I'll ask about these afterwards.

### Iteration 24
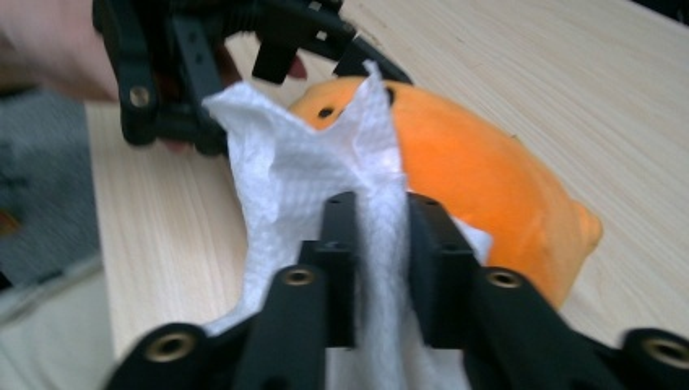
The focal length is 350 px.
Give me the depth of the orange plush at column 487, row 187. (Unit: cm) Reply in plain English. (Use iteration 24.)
Its depth is about 10.3 centimeters.
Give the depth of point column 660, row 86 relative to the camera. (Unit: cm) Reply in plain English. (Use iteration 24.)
Close to 31.6 centimeters.

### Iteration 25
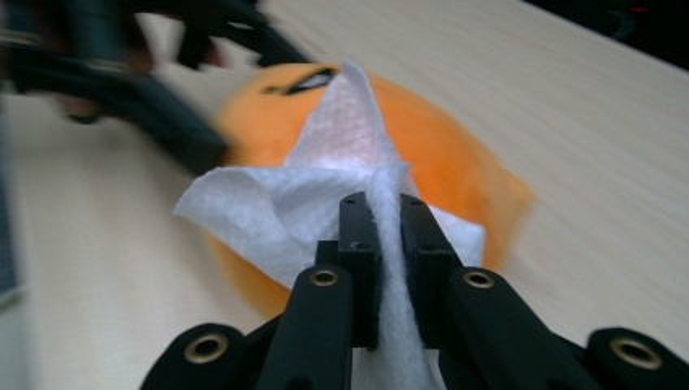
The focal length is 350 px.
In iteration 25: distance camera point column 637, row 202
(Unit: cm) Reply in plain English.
Maybe 24.3 centimeters.
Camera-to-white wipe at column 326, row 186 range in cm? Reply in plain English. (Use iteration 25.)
Around 11.1 centimeters.

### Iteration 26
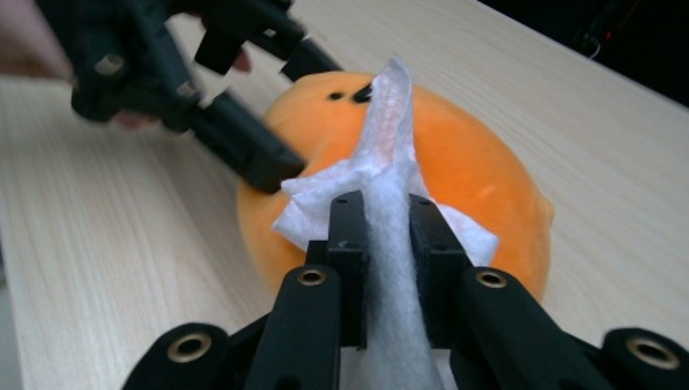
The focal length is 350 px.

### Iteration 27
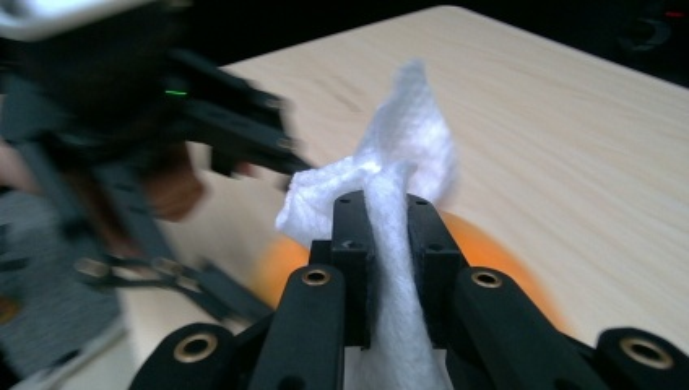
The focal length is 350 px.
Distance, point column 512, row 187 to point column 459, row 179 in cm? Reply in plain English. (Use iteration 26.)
Roughly 1.8 centimeters in a straight line.

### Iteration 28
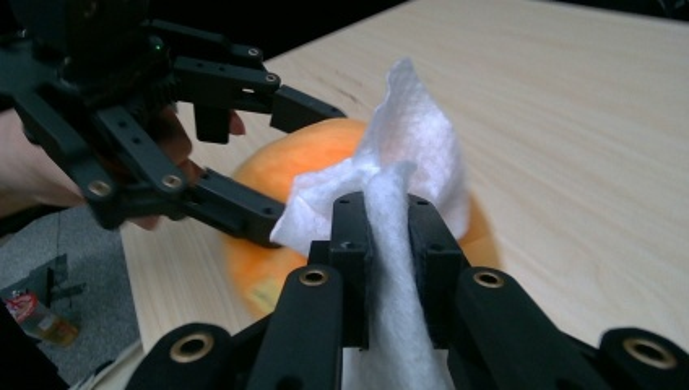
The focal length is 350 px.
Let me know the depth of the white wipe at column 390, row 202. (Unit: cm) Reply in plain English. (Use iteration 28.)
That's 9.1 centimeters.
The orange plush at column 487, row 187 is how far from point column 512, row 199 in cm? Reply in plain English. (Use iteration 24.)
About 0.9 centimeters, straight-line.

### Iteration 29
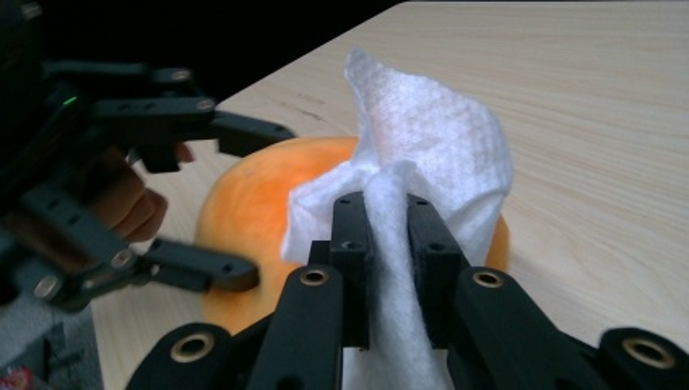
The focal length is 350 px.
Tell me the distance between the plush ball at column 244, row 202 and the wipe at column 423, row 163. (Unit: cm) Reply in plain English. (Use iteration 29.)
About 6.5 centimeters, straight-line.
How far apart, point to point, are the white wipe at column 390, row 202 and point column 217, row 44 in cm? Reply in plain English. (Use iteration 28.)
They're about 14.5 centimeters apart.
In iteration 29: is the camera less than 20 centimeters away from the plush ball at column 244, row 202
Yep
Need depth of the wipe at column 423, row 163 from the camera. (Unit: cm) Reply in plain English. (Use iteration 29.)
Approximately 12.5 centimeters.
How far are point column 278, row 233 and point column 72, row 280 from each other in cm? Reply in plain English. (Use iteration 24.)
Around 23.1 centimeters.
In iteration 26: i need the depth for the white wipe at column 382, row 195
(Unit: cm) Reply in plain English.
Somewhere near 9.4 centimeters.
